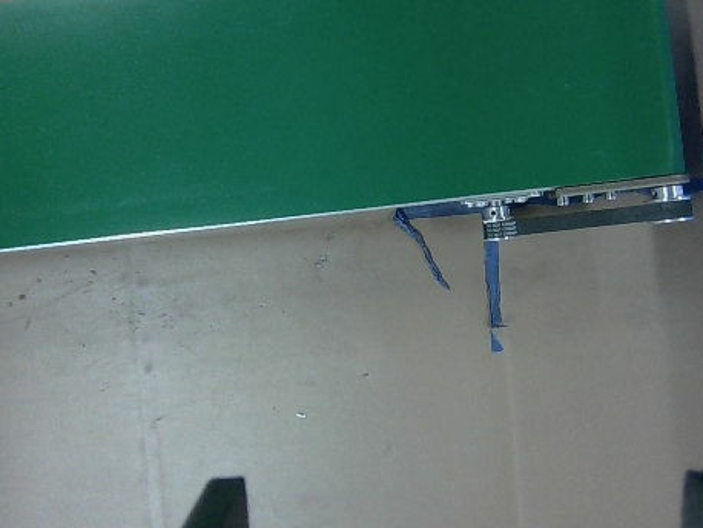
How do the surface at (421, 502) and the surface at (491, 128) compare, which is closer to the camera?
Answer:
The surface at (491, 128).
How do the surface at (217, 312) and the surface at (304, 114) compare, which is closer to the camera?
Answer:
The surface at (304, 114).
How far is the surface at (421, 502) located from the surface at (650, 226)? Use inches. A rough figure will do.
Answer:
10 in.
